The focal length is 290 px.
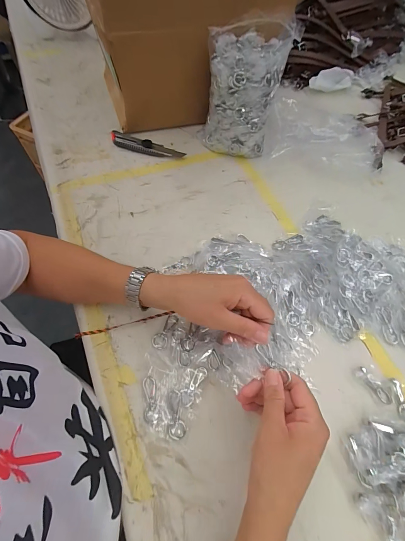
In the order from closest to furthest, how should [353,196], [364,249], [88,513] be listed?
[88,513] → [364,249] → [353,196]

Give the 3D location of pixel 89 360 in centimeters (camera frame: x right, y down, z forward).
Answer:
(-15.9, 12.6, 41.2)

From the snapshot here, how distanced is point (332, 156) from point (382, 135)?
171mm

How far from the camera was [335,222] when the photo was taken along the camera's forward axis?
0.560 meters

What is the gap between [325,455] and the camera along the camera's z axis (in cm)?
37.0

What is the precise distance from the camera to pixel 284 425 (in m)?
0.303

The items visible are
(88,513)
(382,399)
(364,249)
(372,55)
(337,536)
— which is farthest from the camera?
(372,55)

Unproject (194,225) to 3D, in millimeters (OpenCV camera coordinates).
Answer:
(-15, -83, 540)

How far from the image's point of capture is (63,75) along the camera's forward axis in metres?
0.756

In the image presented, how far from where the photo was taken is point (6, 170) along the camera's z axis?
1776mm

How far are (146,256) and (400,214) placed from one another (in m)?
0.513

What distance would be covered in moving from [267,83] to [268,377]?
1.644 ft

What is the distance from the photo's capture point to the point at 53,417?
11.33 inches

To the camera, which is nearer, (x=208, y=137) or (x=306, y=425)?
(x=306, y=425)

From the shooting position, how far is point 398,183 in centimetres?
63.6

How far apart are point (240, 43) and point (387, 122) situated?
41.5 cm

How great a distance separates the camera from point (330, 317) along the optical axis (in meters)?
0.461

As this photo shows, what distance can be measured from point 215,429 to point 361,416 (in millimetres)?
202

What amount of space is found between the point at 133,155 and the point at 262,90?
0.953 feet

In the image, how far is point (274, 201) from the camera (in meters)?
0.594

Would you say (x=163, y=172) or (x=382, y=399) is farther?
(x=163, y=172)

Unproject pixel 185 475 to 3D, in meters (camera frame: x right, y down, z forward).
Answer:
(-0.021, 0.248, 0.354)

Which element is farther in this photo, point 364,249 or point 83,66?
point 83,66
